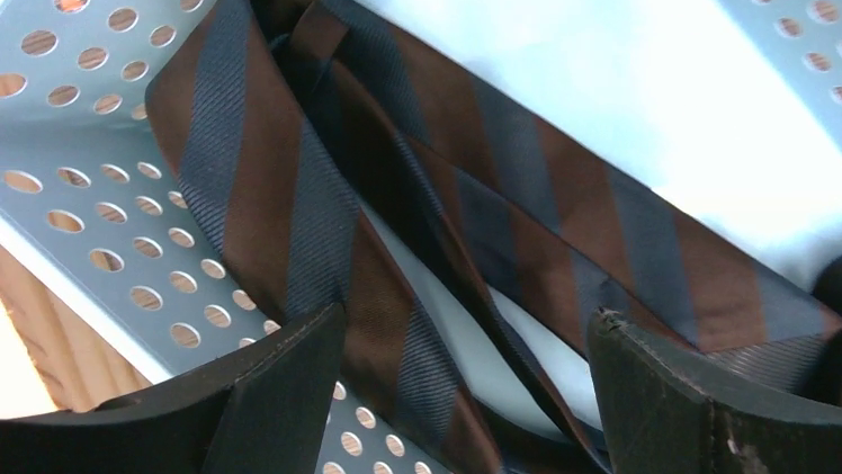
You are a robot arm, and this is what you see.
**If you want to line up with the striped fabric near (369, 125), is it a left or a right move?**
Left.

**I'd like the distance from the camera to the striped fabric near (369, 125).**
16.7 centimeters.

